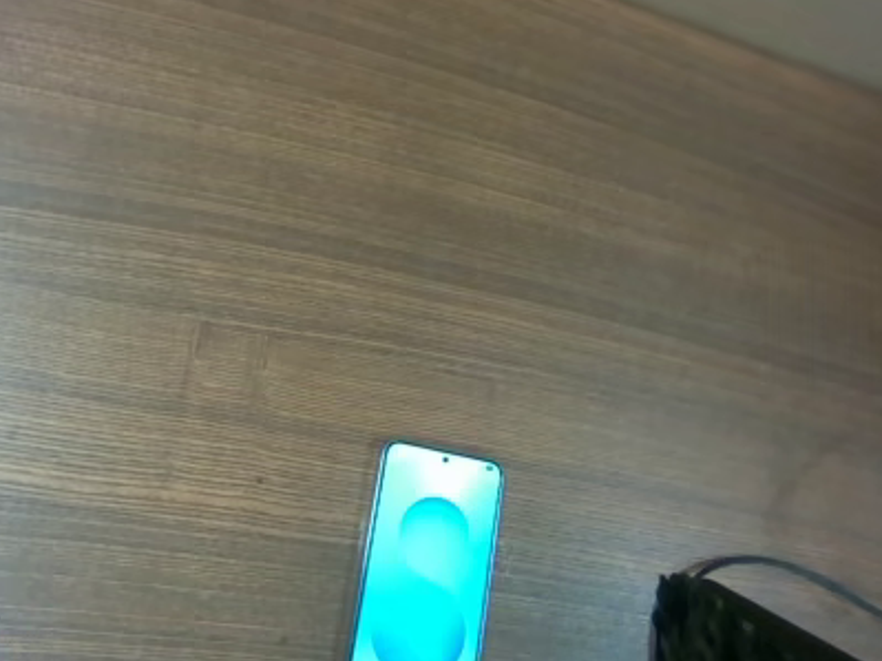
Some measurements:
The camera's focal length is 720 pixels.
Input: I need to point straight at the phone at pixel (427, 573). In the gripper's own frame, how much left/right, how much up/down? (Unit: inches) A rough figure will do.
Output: right: 2 in, then down: 8 in
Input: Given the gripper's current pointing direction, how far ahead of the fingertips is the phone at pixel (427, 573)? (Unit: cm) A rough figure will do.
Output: 22 cm
